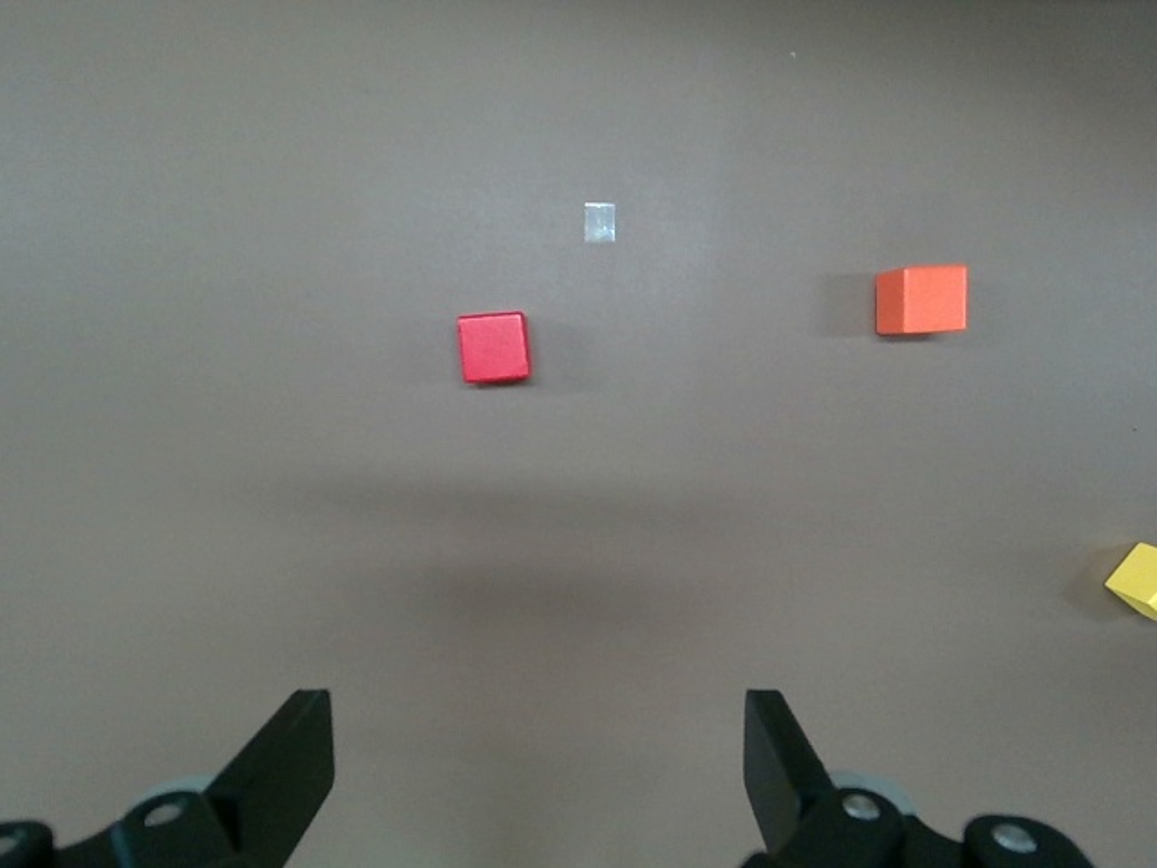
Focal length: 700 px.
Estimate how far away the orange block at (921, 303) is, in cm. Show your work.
Physical size ≈ 4.9 cm
Endpoints: (921, 266), (921, 333)
Size in the image = 333 - 266 = 67 px
Depth = focal length · physical size / size in the image = 700 · 4.9 / 67 = 51.2 cm
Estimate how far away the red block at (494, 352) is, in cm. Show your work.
Physical size ≈ 5.0 cm
Endpoints: (491, 314), (498, 382)
Size in the image = √((498 - 491)² + (382 - 314)²) = 68 px
Depth = focal length · physical size / size in the image = 700 · 5.0 / 68 = 51.5 cm
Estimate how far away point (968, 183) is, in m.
0.56
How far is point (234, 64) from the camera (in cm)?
52.0
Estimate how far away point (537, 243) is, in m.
0.55
